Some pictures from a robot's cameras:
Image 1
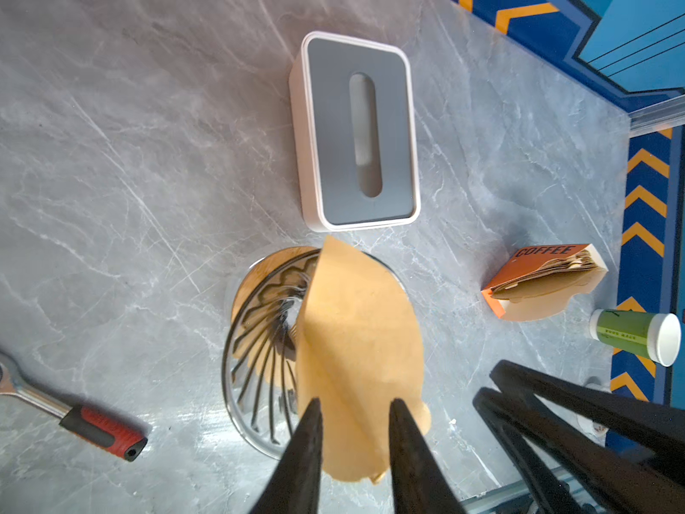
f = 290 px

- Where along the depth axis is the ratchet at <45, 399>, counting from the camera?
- Depth: 252 mm.
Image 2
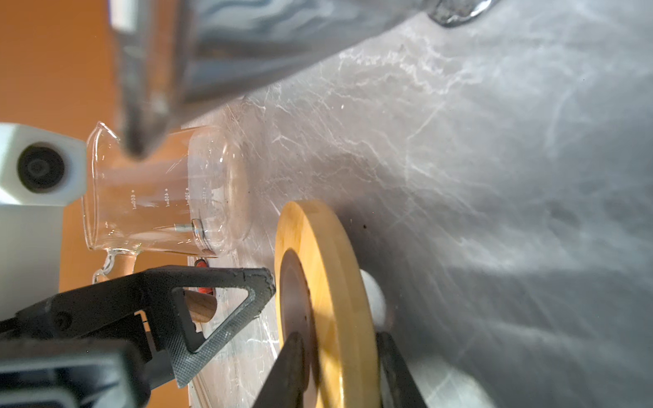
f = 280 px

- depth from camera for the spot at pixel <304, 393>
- Depth: 99 mm.
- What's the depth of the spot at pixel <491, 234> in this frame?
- I'd say 80 mm.
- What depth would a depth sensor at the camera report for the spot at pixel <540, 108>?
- The depth is 67 mm.
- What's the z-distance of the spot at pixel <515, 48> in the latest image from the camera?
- Approximately 70 mm.
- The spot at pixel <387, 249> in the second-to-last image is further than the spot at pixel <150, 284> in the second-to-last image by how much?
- by 98 mm
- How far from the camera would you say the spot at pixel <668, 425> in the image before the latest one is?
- Approximately 104 mm.
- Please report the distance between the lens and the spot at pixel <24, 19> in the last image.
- It's 501 mm away.
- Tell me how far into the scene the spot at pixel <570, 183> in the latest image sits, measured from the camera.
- Maybe 64 mm.
